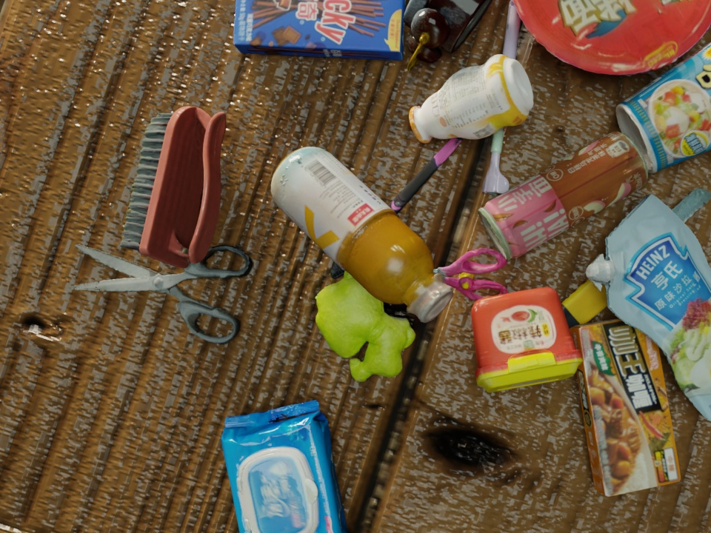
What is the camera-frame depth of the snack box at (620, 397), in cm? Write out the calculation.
Edge pixels: (608, 320), (637, 491)
Real span parallel to the image plane: about 15.8 cm
Span in pixels = sqrt((637 - 608)^2 + (491 - 320)^2) = 173 px
Focal length: about 680 px
Depth = focal length * real span / span in pixels = 680 * 15.8 / 173 = 62.1 cm
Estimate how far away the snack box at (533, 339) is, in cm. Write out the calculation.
Edge pixels: (476, 372), (581, 353)
Real span parallel to the image plane: about 9.5 cm
Span in pixels = sqrt((581 - 476)^2 + (372 - 353)^2) = 107 px
Depth = focal length * real span / span in pixels = 680 * 9.5 / 107 = 60.4 cm
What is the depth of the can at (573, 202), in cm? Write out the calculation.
Edge pixels: (490, 237), (639, 153)
Real span parallel to the image plane: about 15.5 cm
Span in pixels = sqrt((639 - 490)^2 + (237 - 153)^2) = 171 px
Depth = focal length * real span / span in pixels = 680 * 15.5 / 171 = 61.6 cm
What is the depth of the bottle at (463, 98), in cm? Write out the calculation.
Edge pixels: (411, 129), (529, 78)
Real span parallel to the image plane: about 11.4 cm
Span in pixels = sqrt((529 - 411)^2 + (129 - 78)^2) = 129 px
Depth = focal length * real span / span in pixels = 680 * 11.4 / 129 = 60.1 cm
